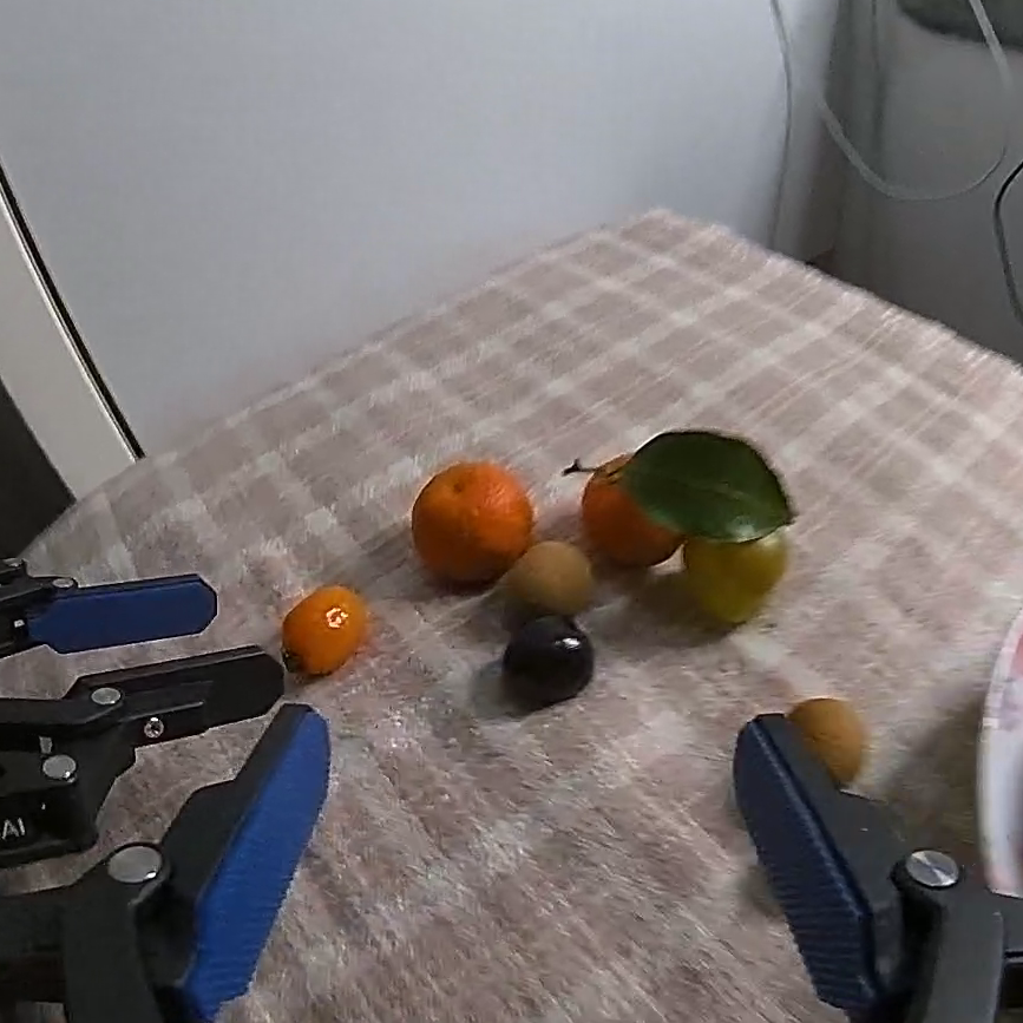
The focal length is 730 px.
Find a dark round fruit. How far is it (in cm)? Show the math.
Location: (550, 654)
Opposite edges: (516, 693), (580, 629)
Span in the image = √((580 - 516)² + (693 - 629)²) = 91 px
Physical span ≈ 2.6 cm
Distance = focal length × physical span / span in the image = 730 × 2.6 / 91 = 20.9 cm
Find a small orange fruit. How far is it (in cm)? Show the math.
Location: (471, 520)
Opposite edges: (412, 523), (532, 523)
Span in the image = 532 - 412 = 120 px
Physical span ≈ 3.8 cm
Distance = focal length × physical span / span in the image = 730 × 3.8 / 120 = 23.1 cm
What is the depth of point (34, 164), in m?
0.229
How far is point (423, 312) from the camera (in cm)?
36.9
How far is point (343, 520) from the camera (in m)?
0.268
